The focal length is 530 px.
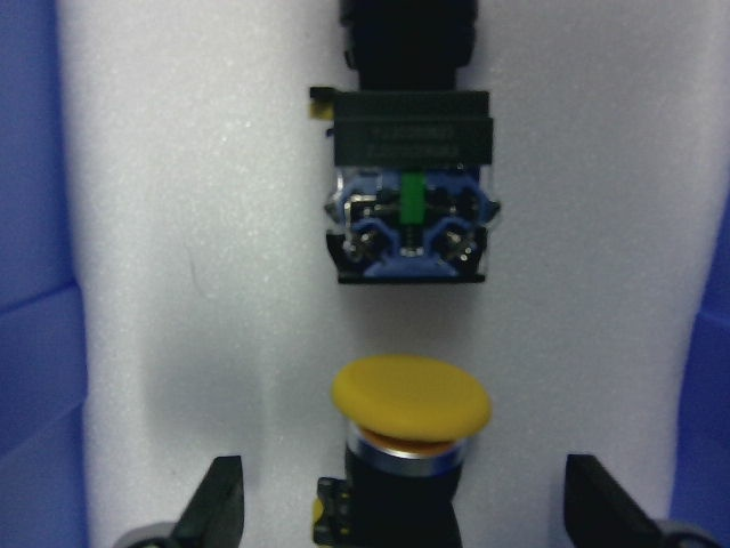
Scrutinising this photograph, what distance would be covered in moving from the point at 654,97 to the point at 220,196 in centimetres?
11.4

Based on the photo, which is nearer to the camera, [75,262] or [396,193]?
[396,193]

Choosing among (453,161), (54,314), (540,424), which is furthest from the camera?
(540,424)

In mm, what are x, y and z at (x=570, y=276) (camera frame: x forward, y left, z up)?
(144, -55, 0)

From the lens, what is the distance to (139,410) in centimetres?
14.9

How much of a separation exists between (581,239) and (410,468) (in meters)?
0.075

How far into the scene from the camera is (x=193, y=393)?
0.149 m

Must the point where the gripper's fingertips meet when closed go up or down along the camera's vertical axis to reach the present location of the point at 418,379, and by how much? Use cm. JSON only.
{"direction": "up", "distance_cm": 3.1}

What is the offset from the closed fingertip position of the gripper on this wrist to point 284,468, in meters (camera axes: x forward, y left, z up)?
(-0.006, 0.037, 0.001)

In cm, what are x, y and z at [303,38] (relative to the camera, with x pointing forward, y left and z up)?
(13.1, 1.6, 5.9)

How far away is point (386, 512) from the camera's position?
12.5cm

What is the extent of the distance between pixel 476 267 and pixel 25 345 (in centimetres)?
10.3

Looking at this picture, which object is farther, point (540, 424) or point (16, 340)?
point (540, 424)

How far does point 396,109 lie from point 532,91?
4.9cm

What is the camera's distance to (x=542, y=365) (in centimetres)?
14.9

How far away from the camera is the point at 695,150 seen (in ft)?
0.451

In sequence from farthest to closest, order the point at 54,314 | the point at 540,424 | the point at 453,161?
the point at 540,424 > the point at 54,314 > the point at 453,161

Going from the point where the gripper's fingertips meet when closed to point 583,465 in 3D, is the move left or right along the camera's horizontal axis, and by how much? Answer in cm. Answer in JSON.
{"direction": "right", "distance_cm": 4.3}

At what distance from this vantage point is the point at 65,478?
0.465 feet

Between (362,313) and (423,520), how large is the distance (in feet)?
0.176

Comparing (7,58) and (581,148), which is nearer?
(7,58)

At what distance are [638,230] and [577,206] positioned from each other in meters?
0.018

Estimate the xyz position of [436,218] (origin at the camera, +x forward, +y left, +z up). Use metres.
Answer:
(0.111, -0.014, 0.012)

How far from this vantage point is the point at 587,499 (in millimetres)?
130

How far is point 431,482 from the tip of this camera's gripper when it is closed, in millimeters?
40

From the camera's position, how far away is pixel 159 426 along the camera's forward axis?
0.493ft

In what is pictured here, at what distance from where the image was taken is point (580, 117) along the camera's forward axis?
136mm
